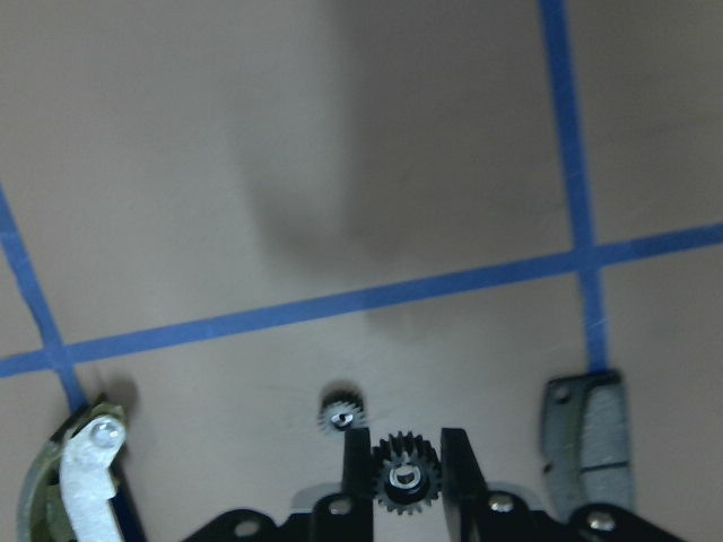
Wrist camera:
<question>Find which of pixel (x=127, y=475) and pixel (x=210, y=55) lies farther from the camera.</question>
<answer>Pixel (x=127, y=475)</answer>
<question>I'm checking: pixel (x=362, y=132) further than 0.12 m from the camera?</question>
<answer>Yes</answer>
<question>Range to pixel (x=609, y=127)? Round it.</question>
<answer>~0.21 m</answer>
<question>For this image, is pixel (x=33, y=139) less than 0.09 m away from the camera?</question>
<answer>No</answer>
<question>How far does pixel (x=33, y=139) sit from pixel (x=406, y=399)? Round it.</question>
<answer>~0.19 m</answer>
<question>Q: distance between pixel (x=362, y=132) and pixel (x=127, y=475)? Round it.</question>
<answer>~0.20 m</answer>
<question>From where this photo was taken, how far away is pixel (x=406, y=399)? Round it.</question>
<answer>~0.25 m</answer>
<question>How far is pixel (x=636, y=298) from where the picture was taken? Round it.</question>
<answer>~0.23 m</answer>
